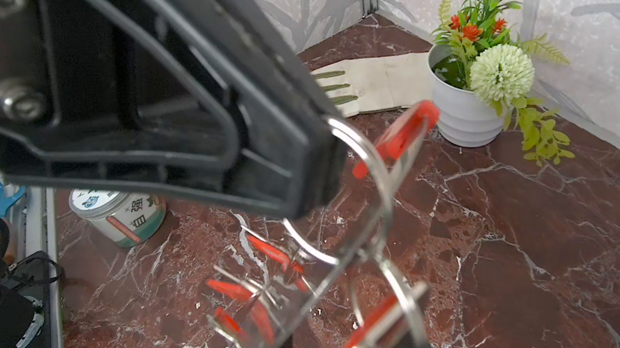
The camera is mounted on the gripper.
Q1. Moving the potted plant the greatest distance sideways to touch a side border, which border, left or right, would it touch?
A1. left

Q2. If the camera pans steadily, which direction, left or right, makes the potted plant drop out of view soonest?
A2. left

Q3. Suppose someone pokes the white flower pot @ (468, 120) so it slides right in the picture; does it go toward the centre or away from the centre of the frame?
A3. away from the centre

